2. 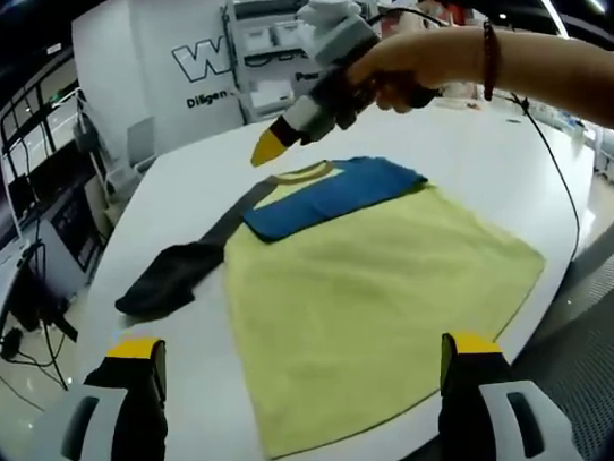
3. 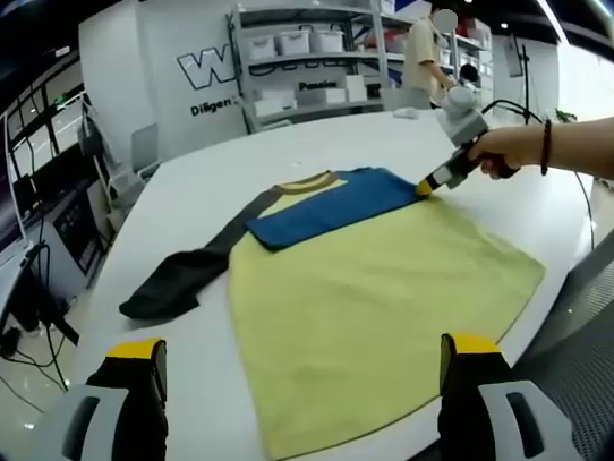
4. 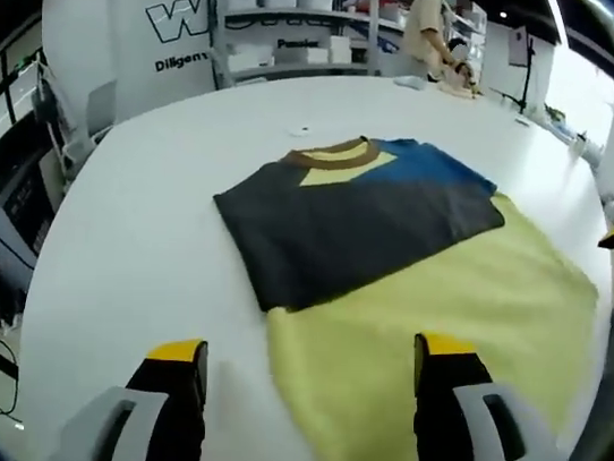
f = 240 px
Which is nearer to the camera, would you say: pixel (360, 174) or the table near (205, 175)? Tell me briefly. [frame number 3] Looks like pixel (360, 174).
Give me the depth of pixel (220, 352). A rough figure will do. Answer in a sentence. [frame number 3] The camera is 8 inches from pixel (220, 352).
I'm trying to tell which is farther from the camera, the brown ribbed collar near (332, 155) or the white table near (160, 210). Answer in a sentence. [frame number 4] The brown ribbed collar sits farther back.
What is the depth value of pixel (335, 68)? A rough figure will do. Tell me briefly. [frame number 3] About 100 inches.
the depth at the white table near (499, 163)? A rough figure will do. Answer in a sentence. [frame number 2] That's 17 inches.
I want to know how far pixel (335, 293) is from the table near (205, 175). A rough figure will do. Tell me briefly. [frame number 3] Best guess: 22 inches.
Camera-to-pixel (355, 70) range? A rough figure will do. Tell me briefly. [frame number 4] 92 inches or so.
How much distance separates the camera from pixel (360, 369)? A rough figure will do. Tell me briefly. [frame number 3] Maybe 7 inches.
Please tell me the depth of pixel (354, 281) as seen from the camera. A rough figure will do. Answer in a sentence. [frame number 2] It's about 9 inches away.
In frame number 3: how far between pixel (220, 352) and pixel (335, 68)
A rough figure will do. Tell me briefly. Looks like 127 inches.
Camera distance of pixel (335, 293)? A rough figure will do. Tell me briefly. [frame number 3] Somewhere near 10 inches.
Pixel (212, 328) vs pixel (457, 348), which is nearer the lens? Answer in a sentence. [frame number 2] Pretty sure it's pixel (457, 348).
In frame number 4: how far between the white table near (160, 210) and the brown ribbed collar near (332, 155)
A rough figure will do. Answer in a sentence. They're about 9 inches apart.
